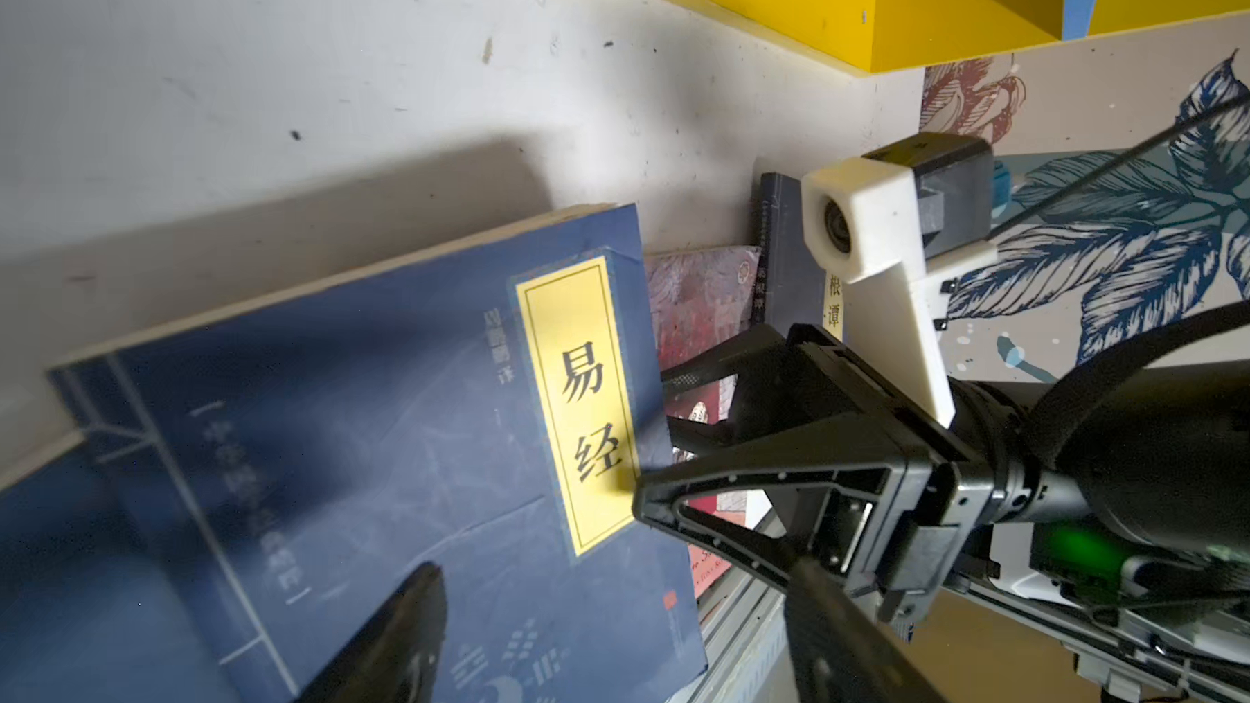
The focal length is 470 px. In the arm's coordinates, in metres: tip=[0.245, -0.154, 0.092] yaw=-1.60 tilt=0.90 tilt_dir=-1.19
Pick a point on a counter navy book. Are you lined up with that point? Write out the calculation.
Counter navy book: at (388, 417)
Spot straight below the gripper: (458, 493)
Offset right in the picture ≈ -0.017 m
Offset up in the picture ≈ 0.025 m
Picture right, in the arm's axes = (cos(yaw), sin(yaw)) = (cos(-1.60), sin(-1.60)) = (-0.029, -1.000)
Picture up, in the arm's axes = (-sin(yaw), cos(yaw)) = (1.000, -0.029)
Move = offset right · picture right + offset up · picture up = -0.017 · (-0.029, -1.000) + 0.025 · (1.000, -0.029) = (0.025, 0.016) m
New position = tip + move = (0.245, -0.154) + (0.025, 0.016) = (0.270, -0.138) m
Distance to move = √(0.025² + 0.016²) = 0.030 m
Lined up (within 0.02 m)? 0.030 ≥ 0.02, so no
